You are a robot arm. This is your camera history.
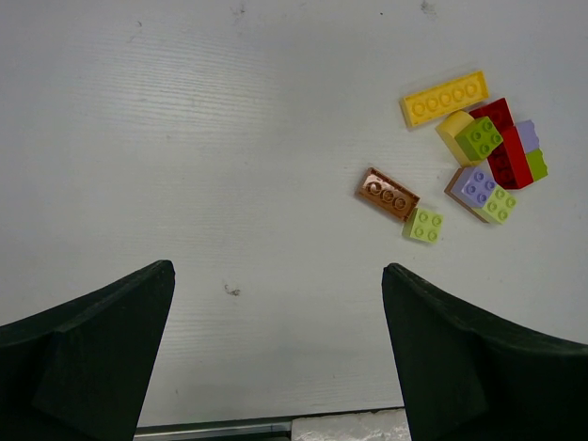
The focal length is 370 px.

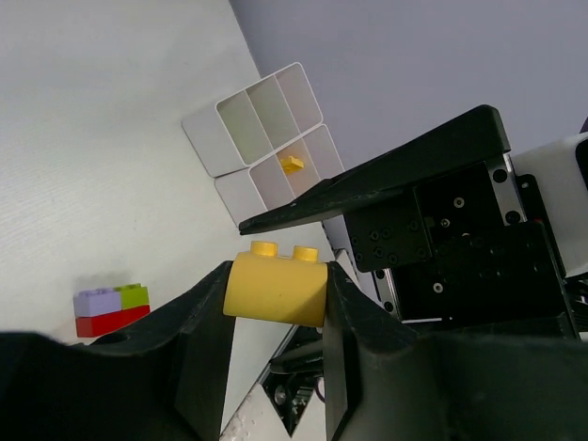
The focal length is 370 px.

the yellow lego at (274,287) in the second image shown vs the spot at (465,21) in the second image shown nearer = the yellow lego at (274,287) in the second image shown
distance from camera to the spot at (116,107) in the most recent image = 16.9 inches
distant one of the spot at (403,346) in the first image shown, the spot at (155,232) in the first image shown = the spot at (155,232) in the first image shown
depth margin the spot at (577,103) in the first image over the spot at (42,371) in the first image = 14.0 inches
